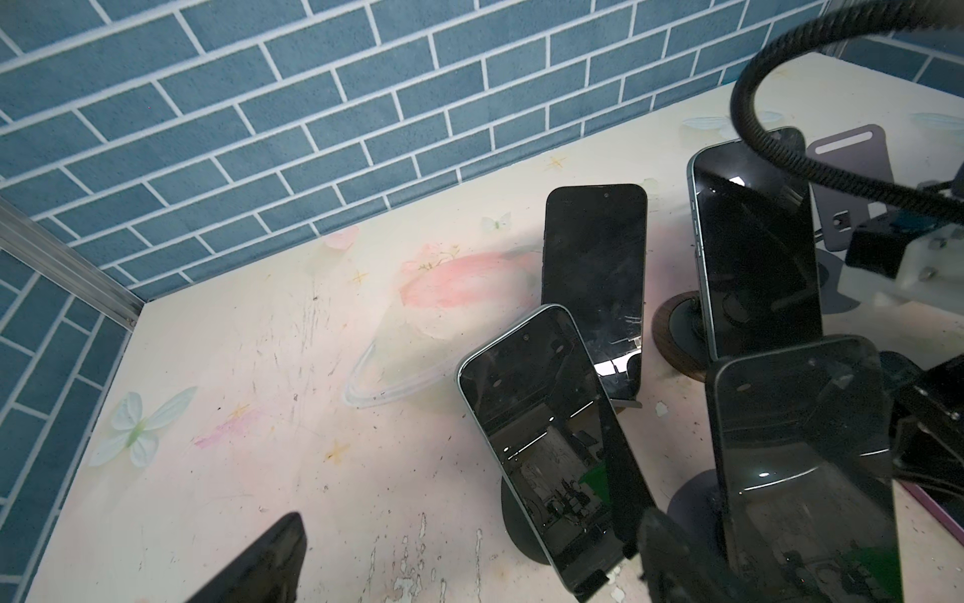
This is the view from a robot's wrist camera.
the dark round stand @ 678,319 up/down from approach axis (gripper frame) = 4.3cm down
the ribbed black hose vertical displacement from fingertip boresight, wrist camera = 11.5cm up
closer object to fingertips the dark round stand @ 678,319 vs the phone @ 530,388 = the phone
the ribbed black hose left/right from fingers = 10.3cm right
